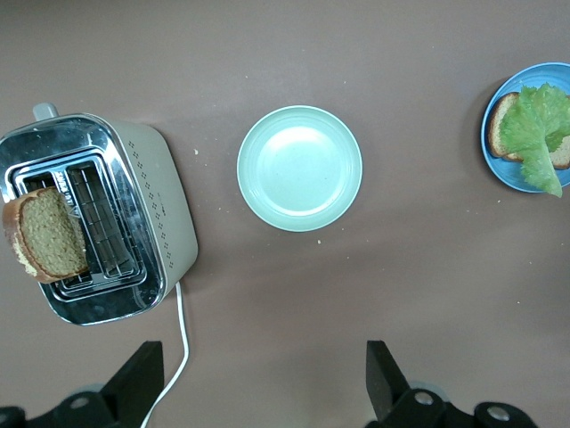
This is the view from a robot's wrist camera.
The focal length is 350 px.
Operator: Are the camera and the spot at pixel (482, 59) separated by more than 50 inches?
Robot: no
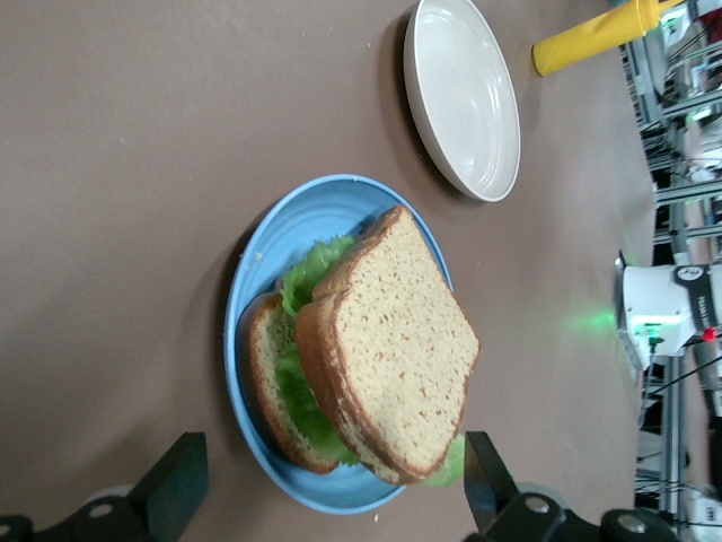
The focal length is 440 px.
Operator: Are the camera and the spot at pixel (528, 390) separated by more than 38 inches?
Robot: no
